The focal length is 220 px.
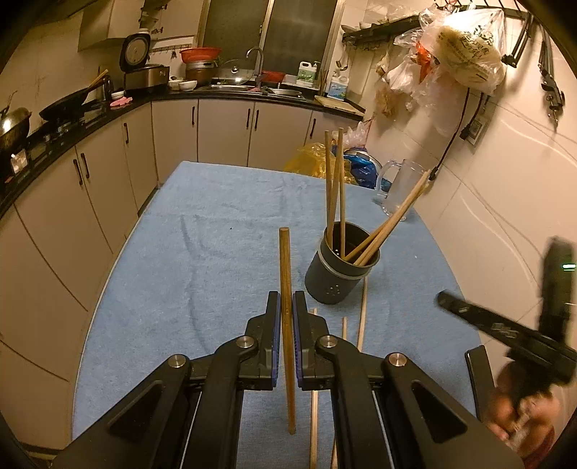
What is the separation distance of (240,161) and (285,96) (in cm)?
55.2

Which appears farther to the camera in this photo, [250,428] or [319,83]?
[319,83]

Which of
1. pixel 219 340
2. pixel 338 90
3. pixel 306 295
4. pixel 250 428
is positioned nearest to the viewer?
pixel 250 428

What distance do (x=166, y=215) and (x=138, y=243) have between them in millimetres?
85

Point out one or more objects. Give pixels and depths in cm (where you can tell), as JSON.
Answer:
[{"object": "dark round holder", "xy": [340, 269], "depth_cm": 26.7}, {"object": "blue cloth", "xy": [201, 252], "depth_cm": 34.4}, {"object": "clear glass mug", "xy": [400, 184]}, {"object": "darker wooden chopstick", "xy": [285, 263]}]

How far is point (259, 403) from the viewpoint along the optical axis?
206mm

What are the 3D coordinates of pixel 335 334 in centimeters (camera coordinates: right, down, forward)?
(6.9, 13.5, 29.0)

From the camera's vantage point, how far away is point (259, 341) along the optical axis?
0.084m

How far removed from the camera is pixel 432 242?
0.508 meters

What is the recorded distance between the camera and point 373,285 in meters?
0.367

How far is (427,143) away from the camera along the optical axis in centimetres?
68.5

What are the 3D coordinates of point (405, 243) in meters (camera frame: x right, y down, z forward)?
(0.285, 0.008, 0.479)

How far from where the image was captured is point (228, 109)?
1195 mm

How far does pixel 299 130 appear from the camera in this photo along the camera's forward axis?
1326 millimetres

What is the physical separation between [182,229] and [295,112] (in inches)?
47.19

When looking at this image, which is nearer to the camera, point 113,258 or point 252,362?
point 252,362

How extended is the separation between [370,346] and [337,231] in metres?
0.178

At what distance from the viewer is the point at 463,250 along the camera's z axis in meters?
0.523
